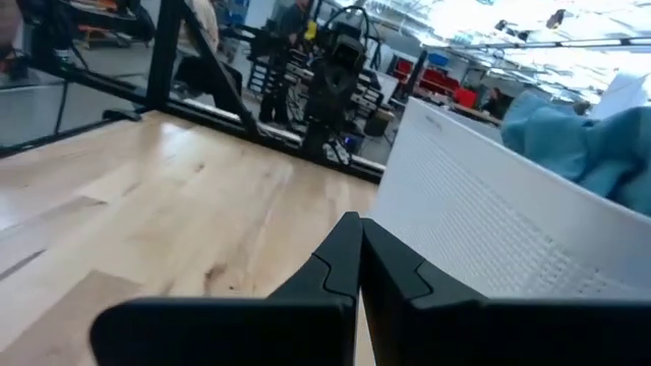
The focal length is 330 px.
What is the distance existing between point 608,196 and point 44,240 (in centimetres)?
50.9

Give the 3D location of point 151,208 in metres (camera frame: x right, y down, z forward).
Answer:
(-0.205, 0.030, 0.392)

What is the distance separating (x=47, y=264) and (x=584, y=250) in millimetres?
369

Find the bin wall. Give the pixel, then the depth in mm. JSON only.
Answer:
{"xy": [488, 234], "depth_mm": 194}

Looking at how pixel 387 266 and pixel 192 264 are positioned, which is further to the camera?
pixel 192 264

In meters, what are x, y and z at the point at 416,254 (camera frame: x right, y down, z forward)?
(0.023, 0.017, 0.080)

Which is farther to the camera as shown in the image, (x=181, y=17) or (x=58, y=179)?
(x=181, y=17)

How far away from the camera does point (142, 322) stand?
0.111 ft

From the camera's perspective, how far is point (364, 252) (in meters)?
0.092

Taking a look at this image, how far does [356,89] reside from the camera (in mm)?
607

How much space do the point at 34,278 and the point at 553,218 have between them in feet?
1.174

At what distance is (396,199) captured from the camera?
0.371 meters

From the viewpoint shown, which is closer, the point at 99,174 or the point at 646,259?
the point at 646,259

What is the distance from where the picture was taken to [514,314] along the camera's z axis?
3.5 centimetres

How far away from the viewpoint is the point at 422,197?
30.2cm

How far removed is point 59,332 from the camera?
0.229 meters

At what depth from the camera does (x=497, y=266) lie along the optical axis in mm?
179

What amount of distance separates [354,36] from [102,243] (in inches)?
19.89
